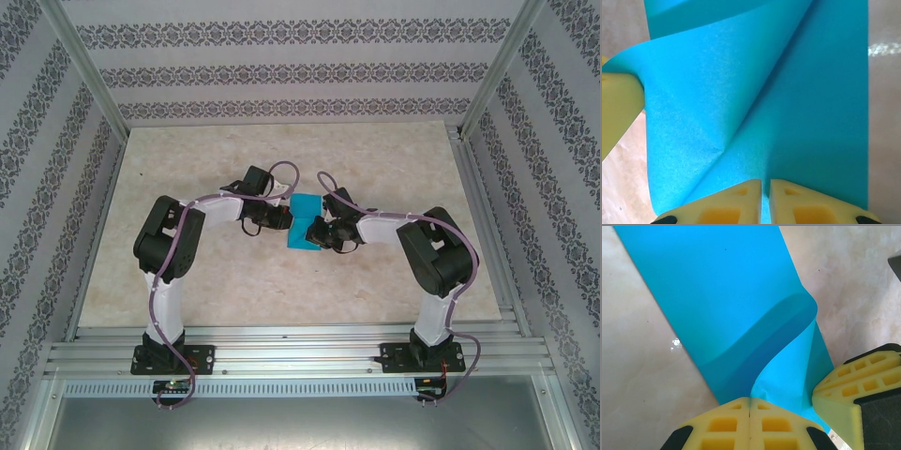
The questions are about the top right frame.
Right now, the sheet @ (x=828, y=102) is 0.04 metres from the gripper tips.
